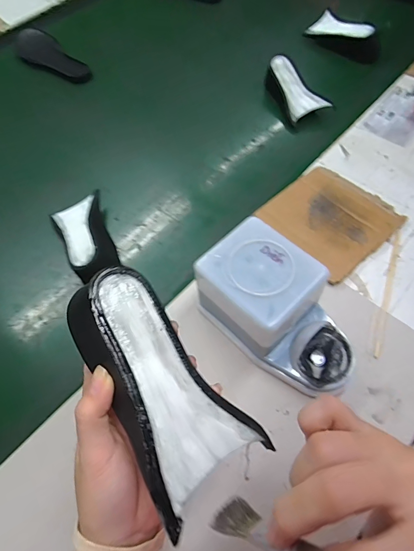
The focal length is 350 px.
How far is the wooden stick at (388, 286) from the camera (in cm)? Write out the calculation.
Edges: (398, 230), (374, 358)
Real span ≈ 16.8 cm
Span in pixels = √((398 - 374)² + (358 - 230)²) = 130 px
Depth = focal length × real span / span in pixels = 350 × 16.8 / 130 = 45.2 cm
